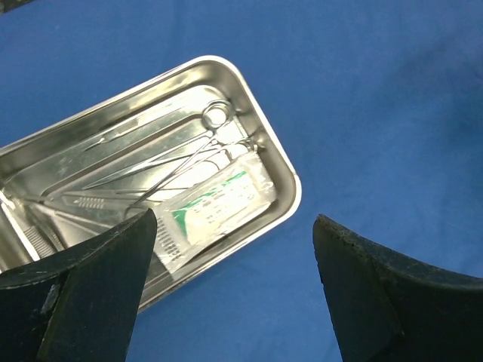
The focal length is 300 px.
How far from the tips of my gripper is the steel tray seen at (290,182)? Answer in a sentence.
The steel tray seen at (290,182) lies roughly 128mm from the fingertips.
